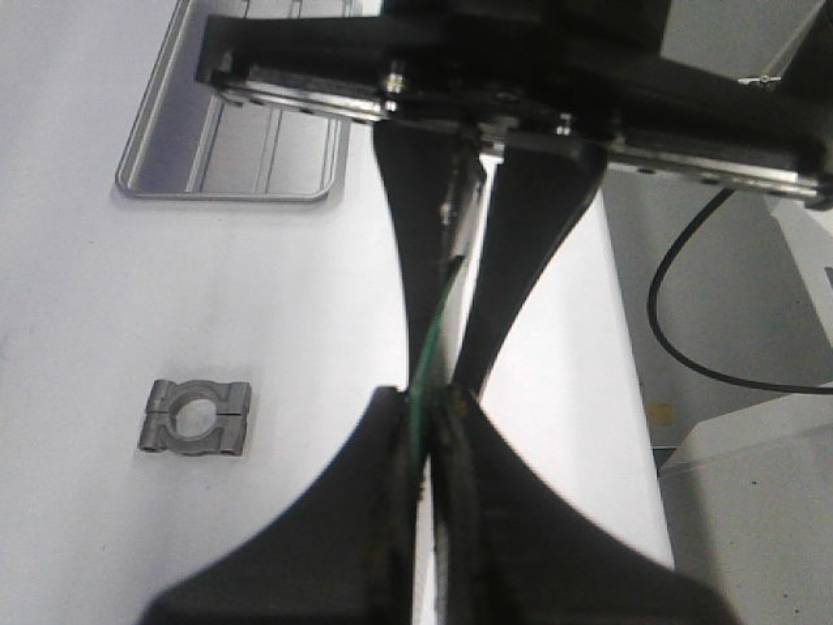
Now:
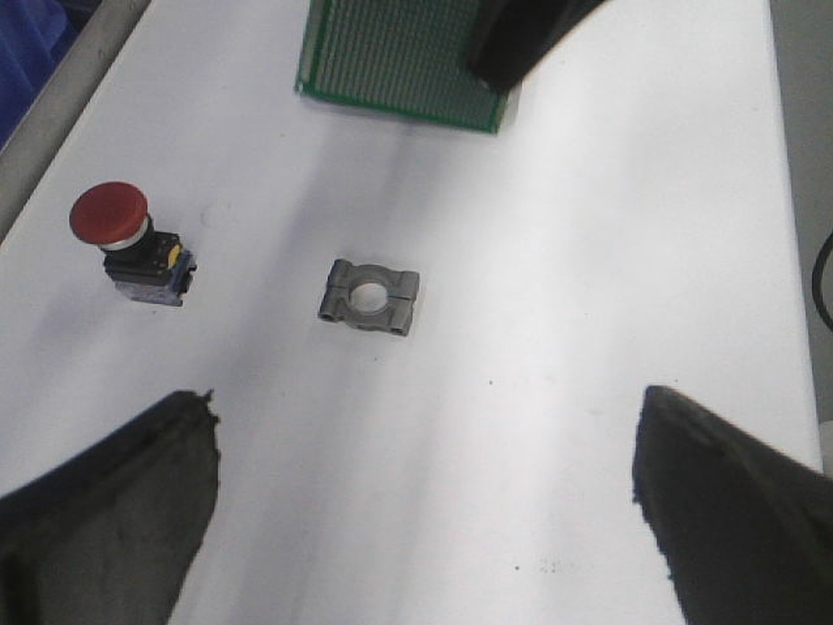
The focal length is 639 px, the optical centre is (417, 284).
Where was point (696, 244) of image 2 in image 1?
[530, 310]
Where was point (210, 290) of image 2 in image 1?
[13, 433]
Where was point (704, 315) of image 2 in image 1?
[544, 384]
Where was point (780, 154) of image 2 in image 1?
[601, 207]
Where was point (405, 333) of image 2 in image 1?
[238, 452]
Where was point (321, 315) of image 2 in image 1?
[142, 447]
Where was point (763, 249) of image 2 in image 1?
[593, 307]
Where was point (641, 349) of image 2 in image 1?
hidden
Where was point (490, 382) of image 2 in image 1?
hidden
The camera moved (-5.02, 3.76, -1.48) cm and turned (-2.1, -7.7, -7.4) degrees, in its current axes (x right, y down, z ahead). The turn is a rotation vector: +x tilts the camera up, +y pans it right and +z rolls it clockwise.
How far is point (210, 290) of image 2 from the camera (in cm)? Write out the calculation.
Match in image 1: (13, 433)
Lens distortion: small
Without the rotation = (13, 433) rotated by (2.1, 7.7, 7.4) degrees = (114, 355)
Parallax in x = 114 - 210 = -96 px
Pixels from centre = 114 - 417 = -303 px
Depth = (focal length · move right - pixels from centre · move ahead) / parallax = (639 · (-5.02) - (-303) · (-1.48)) / (-96) = (-3207.78 - 448.44) / (-96) = -3656.22 / (-96) = 38.1 cm
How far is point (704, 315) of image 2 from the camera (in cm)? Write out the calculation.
Match in image 1: (544, 384)
Lens distortion: small
Without the rotation = (544, 384) rotated by (2.1, 7.7, 7.4) degrees = (622, 385)
Parallax in x = 622 - 704 = -82 px
Pixels from centre = 622 - 417 = 205 px
Depth = (focal length · move right - pixels from centre · move ahead) / parallax = (639 · (-5.02) - 205 · (-1.48)) / (-82) = (-3207.78 - (-303.4)) / (-82) = -2904.38 / (-82) = 35.4 cm
